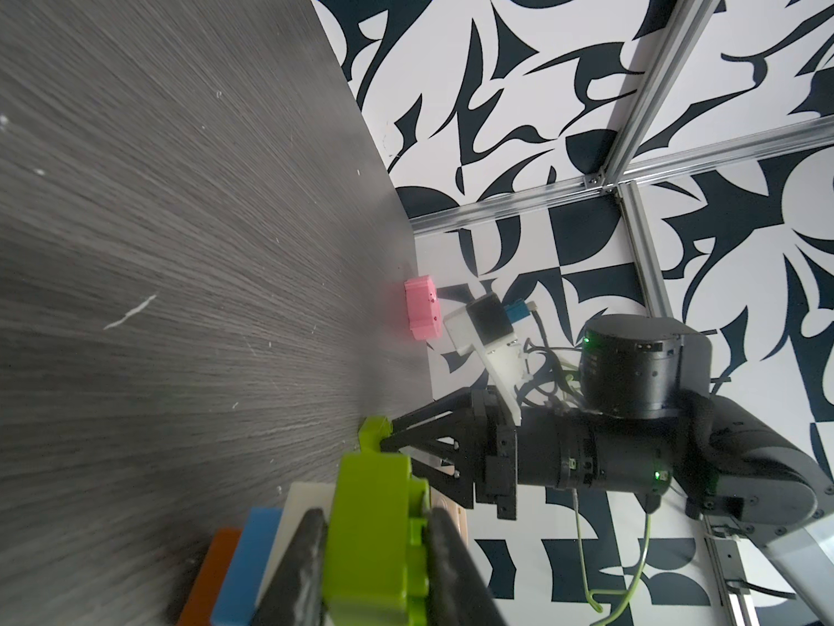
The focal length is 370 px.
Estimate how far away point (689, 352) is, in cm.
23.9
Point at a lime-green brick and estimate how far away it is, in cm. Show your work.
Pixel: (375, 579)
Edges: (325, 559), (426, 559)
Apparent size = 426 − 325 = 101 px
Real size ≈ 2.1 cm
Depth = focal length × real size ÷ apparent size = 370 × 2.1 ÷ 101 = 7.7 cm
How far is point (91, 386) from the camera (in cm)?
10.8
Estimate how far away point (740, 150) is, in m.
0.697
